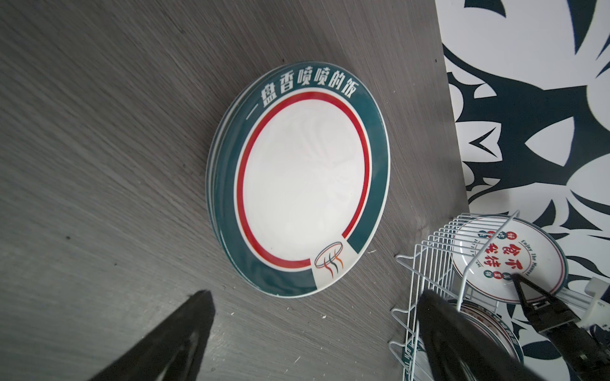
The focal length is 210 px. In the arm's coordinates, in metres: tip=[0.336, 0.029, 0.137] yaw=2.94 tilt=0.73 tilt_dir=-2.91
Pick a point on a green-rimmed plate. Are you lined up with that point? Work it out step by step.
Green-rimmed plate: at (297, 181)
Where the gripper would land if lowered vertically: (240, 239)
Error right in the image ~ 0.062 m
Error up in the image ~ 0.032 m
Image right, in the arm's axes = (cos(yaw), sin(yaw)) = (cos(2.94), sin(2.94)) = (-0.980, 0.200)
Image up, in the arm's axes = (-sin(yaw), cos(yaw)) = (-0.200, -0.980)
Move = error right * image right + error up * image up = 0.062 * (-0.980, 0.200) + 0.032 * (-0.200, -0.980) = (-0.067, -0.019) m
Target = tip + move = (0.336, 0.029) + (-0.067, -0.019) = (0.269, 0.010) m
Distance to move = sqrt((-0.067)**2 + (-0.019)**2) = 0.070 m
Lined up (within 0.02 m)? 0.070 >= 0.02, so no
